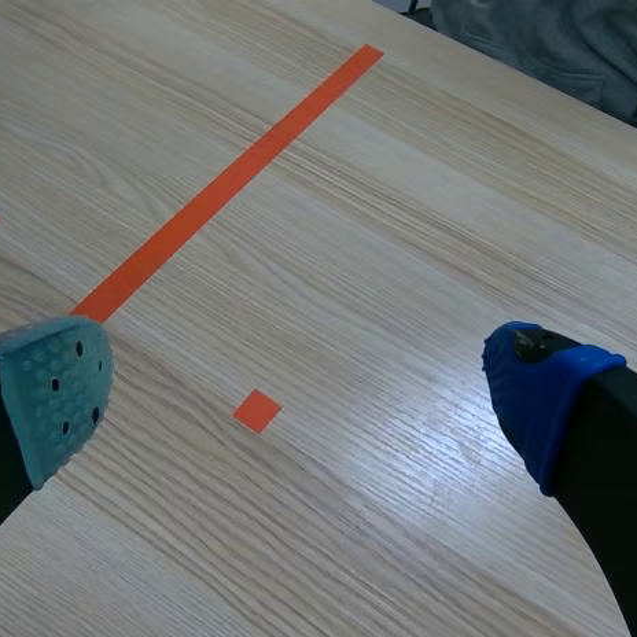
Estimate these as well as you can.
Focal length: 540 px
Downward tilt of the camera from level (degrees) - 60 degrees
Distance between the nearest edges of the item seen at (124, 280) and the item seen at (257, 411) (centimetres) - 9.9 centimetres
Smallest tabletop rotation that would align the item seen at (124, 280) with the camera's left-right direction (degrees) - 56 degrees
